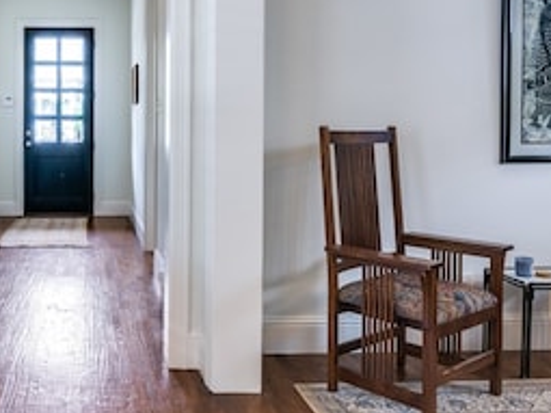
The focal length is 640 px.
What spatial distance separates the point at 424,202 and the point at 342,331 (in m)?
0.77

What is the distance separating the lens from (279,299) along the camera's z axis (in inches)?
133

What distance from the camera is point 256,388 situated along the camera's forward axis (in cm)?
287

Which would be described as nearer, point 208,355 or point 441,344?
point 208,355

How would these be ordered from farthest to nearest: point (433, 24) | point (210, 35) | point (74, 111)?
point (74, 111)
point (433, 24)
point (210, 35)

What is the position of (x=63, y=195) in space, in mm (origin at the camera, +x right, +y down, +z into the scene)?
(-2540, -111, 7461)

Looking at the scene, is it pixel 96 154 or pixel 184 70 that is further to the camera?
pixel 96 154

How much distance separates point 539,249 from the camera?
3.75m

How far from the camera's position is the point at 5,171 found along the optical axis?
719 cm

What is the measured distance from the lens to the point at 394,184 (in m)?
3.17

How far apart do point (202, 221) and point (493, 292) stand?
4.01ft

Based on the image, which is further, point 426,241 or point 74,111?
point 74,111

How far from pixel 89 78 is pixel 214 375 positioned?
17.6 ft

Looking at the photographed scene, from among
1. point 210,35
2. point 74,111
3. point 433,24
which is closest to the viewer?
point 210,35

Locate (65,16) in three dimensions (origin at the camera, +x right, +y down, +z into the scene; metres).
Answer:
(-2.45, -2.24, 7.13)

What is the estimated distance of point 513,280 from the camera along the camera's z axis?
3292 mm

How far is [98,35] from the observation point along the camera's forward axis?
23.9 ft

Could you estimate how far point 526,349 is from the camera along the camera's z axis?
131 inches

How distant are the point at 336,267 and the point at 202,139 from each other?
2.55 feet

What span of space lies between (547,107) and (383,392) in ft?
5.65

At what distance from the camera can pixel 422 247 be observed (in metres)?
3.15

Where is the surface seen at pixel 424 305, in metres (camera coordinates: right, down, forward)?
(0.52, 0.35, 2.66)

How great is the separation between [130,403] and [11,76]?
5.53 meters
